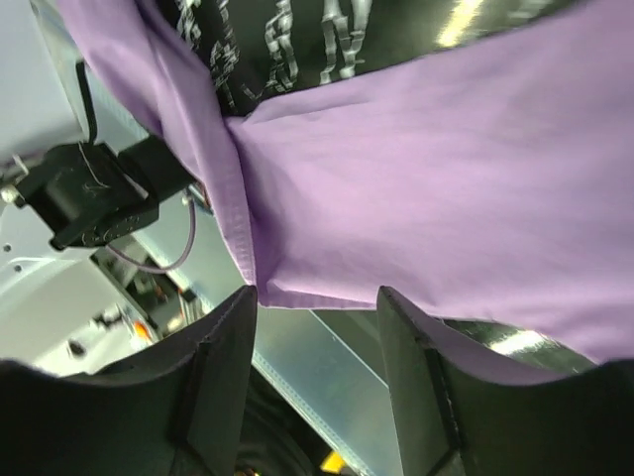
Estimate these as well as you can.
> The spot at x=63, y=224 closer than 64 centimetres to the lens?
Yep.
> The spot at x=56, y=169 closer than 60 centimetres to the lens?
Yep.
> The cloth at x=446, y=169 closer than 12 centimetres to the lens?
Nope.
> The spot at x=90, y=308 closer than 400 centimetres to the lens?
Yep.
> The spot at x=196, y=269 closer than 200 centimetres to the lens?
Yep.
